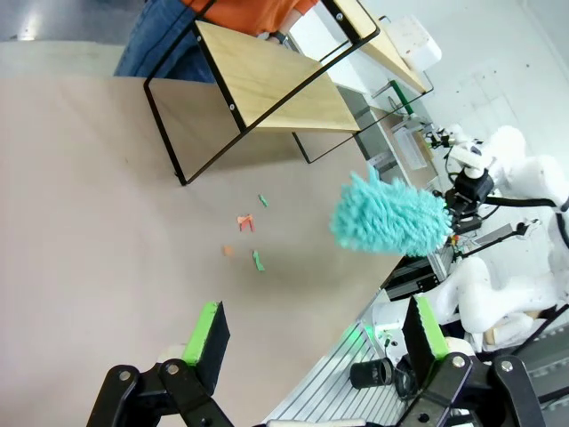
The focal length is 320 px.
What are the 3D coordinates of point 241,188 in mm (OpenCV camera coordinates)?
(-80, -56, 588)

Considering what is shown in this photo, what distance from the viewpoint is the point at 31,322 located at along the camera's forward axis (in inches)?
9.96

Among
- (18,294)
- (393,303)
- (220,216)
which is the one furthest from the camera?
(393,303)

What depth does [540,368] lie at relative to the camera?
269.1 cm

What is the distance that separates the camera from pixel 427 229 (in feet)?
1.591

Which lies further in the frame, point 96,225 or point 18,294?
point 96,225

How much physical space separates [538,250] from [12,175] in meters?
4.484

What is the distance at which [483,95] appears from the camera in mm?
3212

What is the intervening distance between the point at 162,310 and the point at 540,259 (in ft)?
14.170

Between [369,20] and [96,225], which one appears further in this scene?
[96,225]

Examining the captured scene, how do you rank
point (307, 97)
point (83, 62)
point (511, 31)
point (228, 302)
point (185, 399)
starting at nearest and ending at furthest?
point (185, 399) → point (228, 302) → point (307, 97) → point (83, 62) → point (511, 31)

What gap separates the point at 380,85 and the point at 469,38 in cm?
221.3

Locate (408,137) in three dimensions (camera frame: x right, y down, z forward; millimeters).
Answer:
(881, -574, 2126)

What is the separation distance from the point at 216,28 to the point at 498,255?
4181 mm

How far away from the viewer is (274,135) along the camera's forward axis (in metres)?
0.742

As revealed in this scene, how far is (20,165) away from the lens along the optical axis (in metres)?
0.297

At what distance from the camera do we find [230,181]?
574 mm

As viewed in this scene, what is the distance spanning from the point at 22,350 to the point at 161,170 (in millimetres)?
326

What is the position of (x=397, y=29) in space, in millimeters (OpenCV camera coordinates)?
(227, -377, 540)

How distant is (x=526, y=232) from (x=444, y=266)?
0.822m

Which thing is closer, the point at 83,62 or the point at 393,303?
the point at 393,303

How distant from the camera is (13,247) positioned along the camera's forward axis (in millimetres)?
265

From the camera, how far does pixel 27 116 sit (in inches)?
12.45
